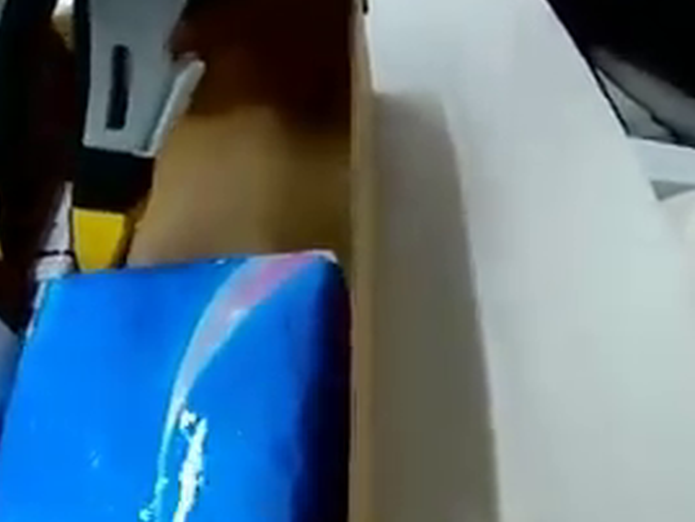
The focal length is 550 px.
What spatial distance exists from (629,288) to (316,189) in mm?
138

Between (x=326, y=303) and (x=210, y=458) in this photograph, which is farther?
(x=326, y=303)

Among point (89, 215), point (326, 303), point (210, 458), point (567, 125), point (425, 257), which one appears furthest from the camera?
point (567, 125)

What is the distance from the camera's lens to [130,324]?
14.2 cm

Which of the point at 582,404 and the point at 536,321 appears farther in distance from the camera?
the point at 536,321

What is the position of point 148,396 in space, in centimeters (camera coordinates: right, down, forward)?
(-5.0, 3.2, 12.7)

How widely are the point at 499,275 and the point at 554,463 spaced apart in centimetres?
7.7

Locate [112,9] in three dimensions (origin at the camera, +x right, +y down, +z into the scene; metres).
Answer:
(-0.065, -0.076, 0.135)

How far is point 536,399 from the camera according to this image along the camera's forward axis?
0.175 meters

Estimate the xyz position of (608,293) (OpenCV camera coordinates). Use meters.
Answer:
(0.102, 0.008, 0.198)

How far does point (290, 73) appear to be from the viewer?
26.5 centimetres

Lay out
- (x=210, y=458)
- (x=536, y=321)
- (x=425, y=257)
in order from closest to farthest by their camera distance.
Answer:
(x=210, y=458) < (x=536, y=321) < (x=425, y=257)

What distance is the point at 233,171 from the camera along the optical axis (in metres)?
0.255

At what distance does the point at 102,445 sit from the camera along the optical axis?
0.121m

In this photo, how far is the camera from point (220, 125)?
274 millimetres

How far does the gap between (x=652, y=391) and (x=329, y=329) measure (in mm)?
121

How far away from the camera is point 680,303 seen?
0.191 meters

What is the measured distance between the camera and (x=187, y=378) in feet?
0.422

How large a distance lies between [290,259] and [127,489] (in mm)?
74

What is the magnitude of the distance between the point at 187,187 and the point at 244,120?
0.049 metres

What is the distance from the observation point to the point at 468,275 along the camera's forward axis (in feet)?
0.687

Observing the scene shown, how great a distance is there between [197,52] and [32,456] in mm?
203

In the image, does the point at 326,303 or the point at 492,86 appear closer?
the point at 326,303
